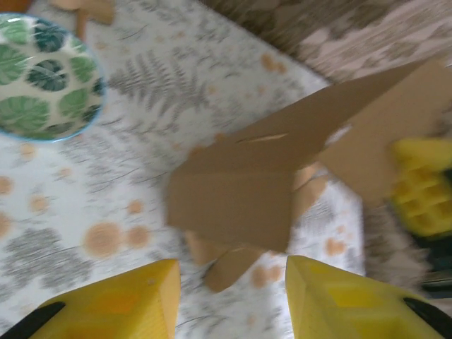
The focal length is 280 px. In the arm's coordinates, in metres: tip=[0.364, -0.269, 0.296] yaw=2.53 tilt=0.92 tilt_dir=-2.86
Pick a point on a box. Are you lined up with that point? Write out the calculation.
Box: pixel (233, 205)
Going straight down, the gripper lands at: (75, 243)
Offset right in the image ≈ 0.069 m
Offset up in the image ≈ 0.032 m
Image right, in the arm's axes = (cos(yaw), sin(yaw)) = (cos(2.53), sin(2.53)) = (-0.819, 0.574)
Image up, in the arm's axes = (-sin(yaw), cos(yaw)) = (-0.574, -0.819)
Move = offset right * image right + offset up * image up = 0.069 * (-0.819, 0.574) + 0.032 * (-0.574, -0.819) = (-0.075, 0.013) m
Goal = tip + move = (0.364, -0.269) + (-0.075, 0.013) = (0.289, -0.256) m
Distance to move = sqrt((-0.075)^2 + 0.013^2) = 0.076 m
Lined up (within 0.02 m)? 0.076 >= 0.02, so no
